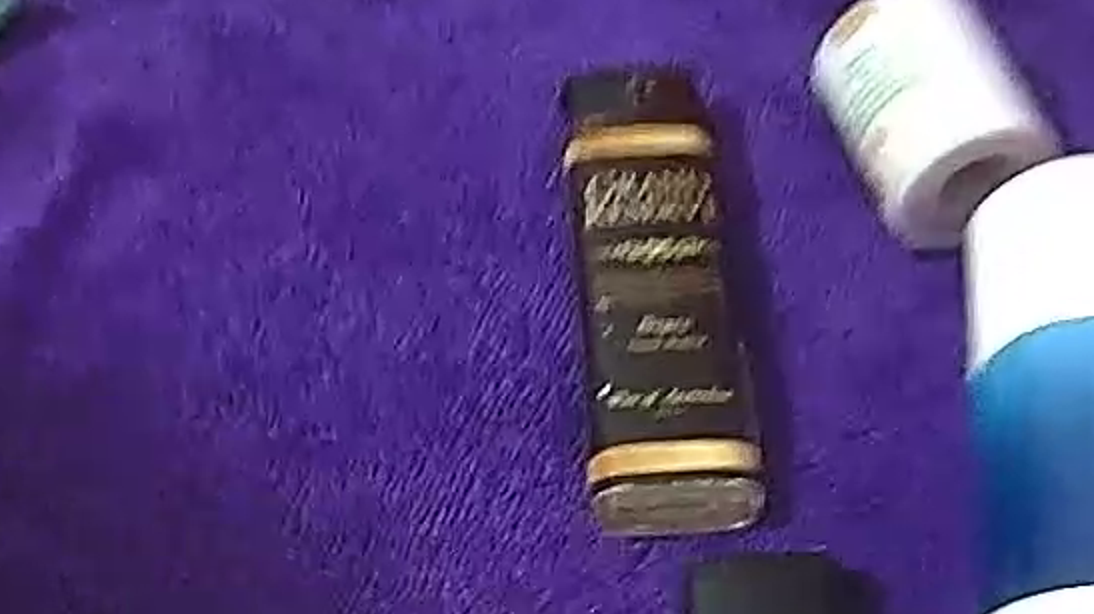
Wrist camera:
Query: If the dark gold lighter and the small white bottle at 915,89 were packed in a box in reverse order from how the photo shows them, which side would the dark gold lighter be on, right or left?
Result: right
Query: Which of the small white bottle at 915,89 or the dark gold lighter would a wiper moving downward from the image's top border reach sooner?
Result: the small white bottle
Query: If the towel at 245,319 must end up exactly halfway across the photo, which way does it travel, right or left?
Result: right
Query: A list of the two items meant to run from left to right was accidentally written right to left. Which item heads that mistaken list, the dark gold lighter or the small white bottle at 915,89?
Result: the small white bottle
